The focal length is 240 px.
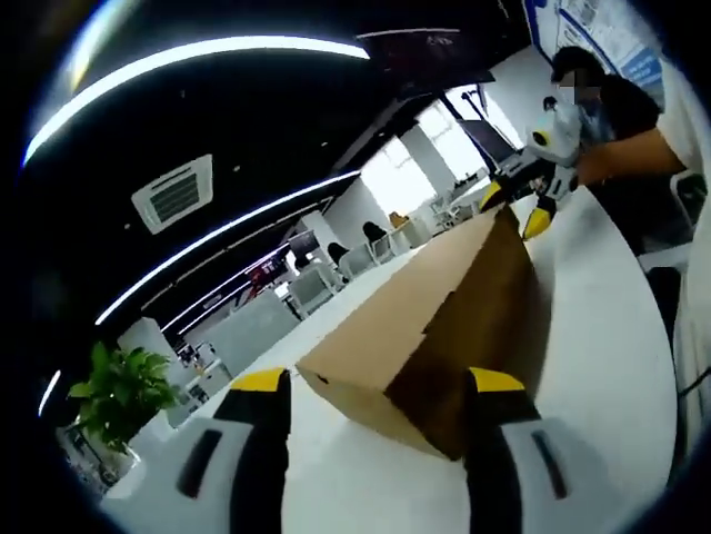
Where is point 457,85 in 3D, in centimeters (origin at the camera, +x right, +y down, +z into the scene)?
(36.1, -78.4, 70.9)

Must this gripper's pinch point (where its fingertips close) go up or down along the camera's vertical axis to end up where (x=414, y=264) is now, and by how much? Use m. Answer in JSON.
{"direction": "up", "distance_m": 0.059}

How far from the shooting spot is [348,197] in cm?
608.7

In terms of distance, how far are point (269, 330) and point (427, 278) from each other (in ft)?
3.504

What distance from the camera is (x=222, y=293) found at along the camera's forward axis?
512.4cm

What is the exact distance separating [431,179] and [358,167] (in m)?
2.053

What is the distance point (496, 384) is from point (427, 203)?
5538mm

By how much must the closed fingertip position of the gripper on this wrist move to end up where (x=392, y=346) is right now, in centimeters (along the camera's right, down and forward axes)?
(1.6, -0.3, 1.7)

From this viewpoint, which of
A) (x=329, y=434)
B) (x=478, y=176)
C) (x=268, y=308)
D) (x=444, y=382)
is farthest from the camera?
(x=478, y=176)

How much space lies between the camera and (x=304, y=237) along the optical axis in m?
3.876

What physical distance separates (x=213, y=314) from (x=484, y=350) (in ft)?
20.675

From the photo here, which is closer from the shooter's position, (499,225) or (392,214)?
(499,225)

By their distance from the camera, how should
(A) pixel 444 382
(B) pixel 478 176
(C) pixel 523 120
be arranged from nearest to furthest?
(A) pixel 444 382
(C) pixel 523 120
(B) pixel 478 176

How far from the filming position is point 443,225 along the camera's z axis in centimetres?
484.1

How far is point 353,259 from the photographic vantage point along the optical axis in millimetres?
3067

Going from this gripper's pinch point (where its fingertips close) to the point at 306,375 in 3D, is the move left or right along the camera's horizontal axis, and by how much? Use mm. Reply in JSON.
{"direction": "left", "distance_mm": 62}

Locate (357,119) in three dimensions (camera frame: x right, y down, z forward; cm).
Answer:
(-26.5, -274.5, 362.0)

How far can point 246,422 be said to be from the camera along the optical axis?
0.060 meters

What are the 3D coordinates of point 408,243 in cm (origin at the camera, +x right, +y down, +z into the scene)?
(83.3, -63.6, 528.6)

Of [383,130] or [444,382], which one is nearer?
[444,382]

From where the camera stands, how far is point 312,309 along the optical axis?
104.66 inches

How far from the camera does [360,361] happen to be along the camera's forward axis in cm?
14.9

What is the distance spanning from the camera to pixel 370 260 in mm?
3247

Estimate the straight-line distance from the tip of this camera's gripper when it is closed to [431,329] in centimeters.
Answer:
4.2

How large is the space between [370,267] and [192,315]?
4.805m

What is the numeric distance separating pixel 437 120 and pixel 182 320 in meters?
7.636
